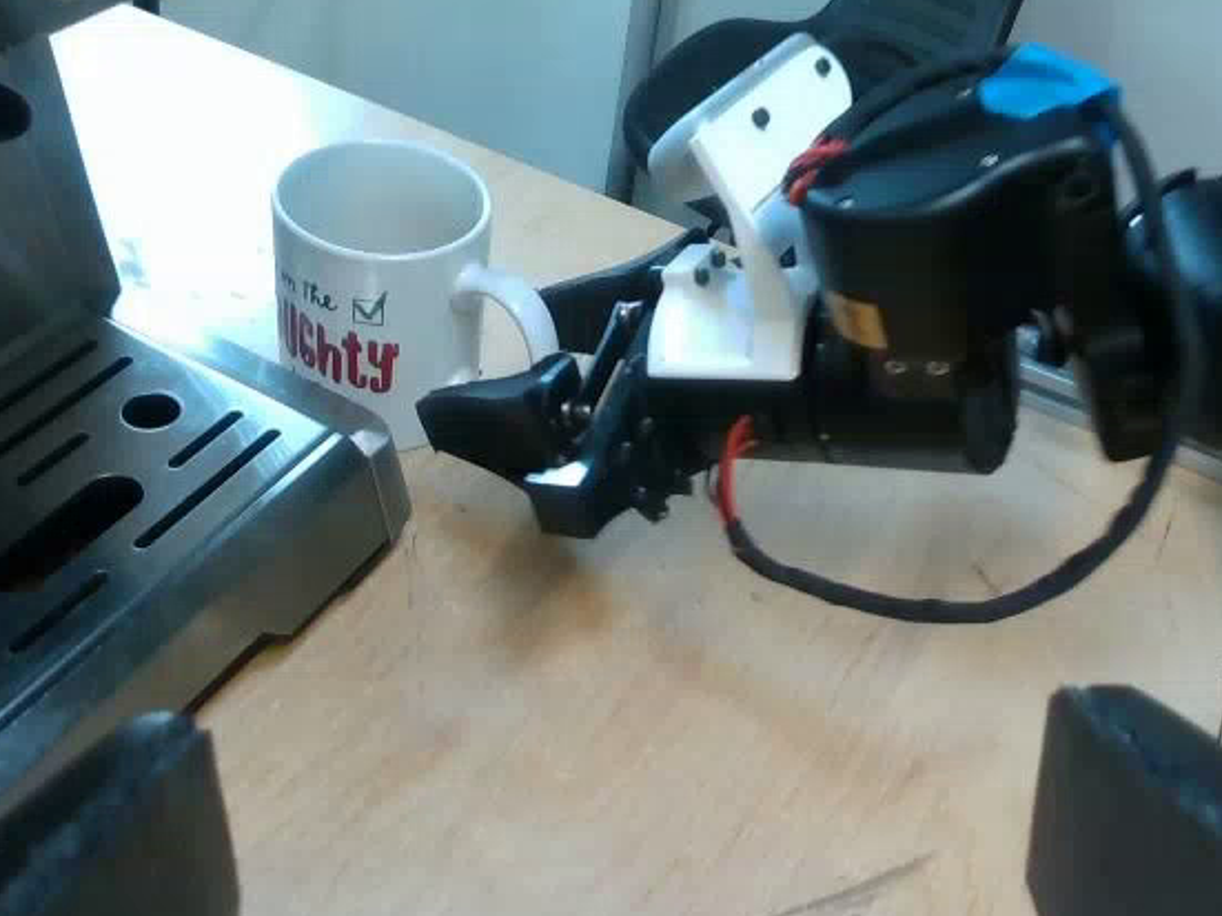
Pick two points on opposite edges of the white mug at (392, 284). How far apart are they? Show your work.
Actual size ≈ 9.4 cm
Endpoints: (279, 341), (490, 236)
Size in pixels = √((490 - 279)² + (341 - 236)²) = 236 px
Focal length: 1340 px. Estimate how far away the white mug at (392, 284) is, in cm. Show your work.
Distance from the camera = focal length × actual size / size in pixels = 1340 × 9.4 / 236 = 53.4 cm
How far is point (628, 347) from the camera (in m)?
0.429
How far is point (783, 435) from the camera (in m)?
0.405
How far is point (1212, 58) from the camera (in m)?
1.100
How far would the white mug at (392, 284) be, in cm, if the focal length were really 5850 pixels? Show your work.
Distance from the camera = focal length × actual size / size in pixels = 5850 × 9.4 / 236 = 233.0 cm
